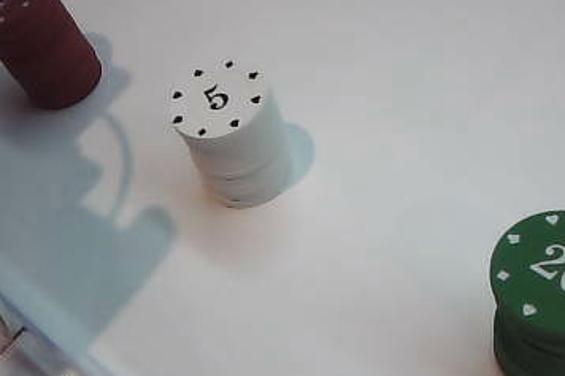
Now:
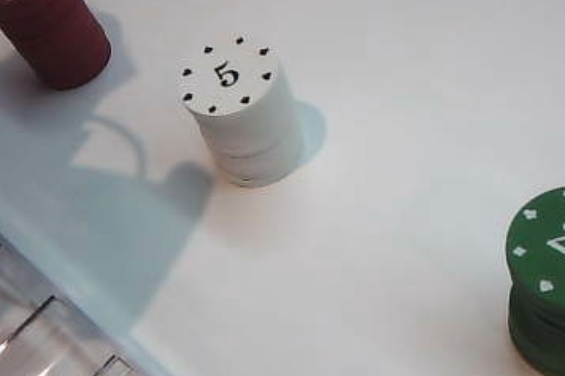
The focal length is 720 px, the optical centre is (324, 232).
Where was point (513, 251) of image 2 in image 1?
[497, 275]
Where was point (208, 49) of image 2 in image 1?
[198, 73]
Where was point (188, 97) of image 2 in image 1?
[178, 120]
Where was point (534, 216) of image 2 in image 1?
[517, 241]
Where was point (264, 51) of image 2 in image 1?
[253, 75]
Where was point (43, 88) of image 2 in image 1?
[33, 107]
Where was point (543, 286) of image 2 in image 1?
[526, 310]
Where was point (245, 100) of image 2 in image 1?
[234, 123]
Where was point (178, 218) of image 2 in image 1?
[162, 241]
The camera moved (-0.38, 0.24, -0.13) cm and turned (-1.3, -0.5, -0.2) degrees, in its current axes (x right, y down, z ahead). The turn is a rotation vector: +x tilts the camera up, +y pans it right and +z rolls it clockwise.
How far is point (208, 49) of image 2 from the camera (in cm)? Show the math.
Match in image 1: (198, 73)
Lens distortion: small
With the camera's turn undone = (198, 73) rotated by (1.3, 0.5, 0.2) degrees = (204, 56)
Disparity in y = 56 - 49 = 7 px, too small to triangulate
Depth by eye ~ 27.6 cm
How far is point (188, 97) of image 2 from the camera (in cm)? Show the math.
Match in image 1: (178, 120)
Lens distortion: small
With the camera's turn undone = (178, 120) rotated by (1.3, 0.5, 0.2) degrees = (184, 103)
Disparity in y = 103 - 97 = 6 px, too small to triangulate
Depth by eye ~ 26.6 cm
